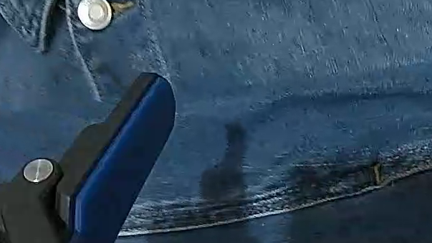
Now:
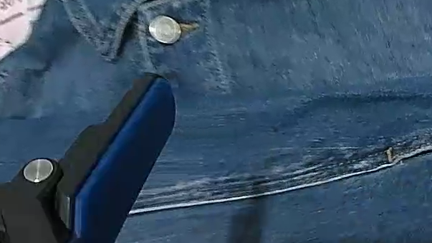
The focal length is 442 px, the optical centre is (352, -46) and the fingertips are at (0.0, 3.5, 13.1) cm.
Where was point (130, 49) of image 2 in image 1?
[60, 38]
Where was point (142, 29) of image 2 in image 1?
[69, 12]
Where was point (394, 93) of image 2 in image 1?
[382, 89]
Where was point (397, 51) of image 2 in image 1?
[388, 26]
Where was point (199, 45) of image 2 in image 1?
[135, 29]
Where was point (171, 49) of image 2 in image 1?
[102, 36]
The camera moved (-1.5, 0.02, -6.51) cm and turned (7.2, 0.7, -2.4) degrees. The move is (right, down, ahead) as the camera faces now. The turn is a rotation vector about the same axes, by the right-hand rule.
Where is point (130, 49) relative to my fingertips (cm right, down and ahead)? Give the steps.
Match in image 1: (60, 38)
Lens distortion: too large to triangulate
Depth by eye ≈ 23.6 cm
Right of the camera ≈ -13.3 cm
Down from the camera ≈ 5.7 cm
Offset = (right, down, depth) − fingertips = (-13.3, 5.7, 23.6) − (0.0, 3.5, 13.1) = (-13.3, 2.2, 10.5) cm
Between the fingers? no
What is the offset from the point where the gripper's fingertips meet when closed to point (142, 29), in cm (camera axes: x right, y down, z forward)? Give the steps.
Match in image 1: (69, 12)
Lens distortion: too large to triangulate
Depth by eye ≈ 23.7 cm
Right of the camera ≈ -12.4 cm
Down from the camera ≈ 4.4 cm
Offset = (right, down, depth) − fingertips = (-12.4, 4.4, 23.7) − (0.0, 3.5, 13.1) = (-12.4, 0.9, 10.6) cm
Between the fingers? no
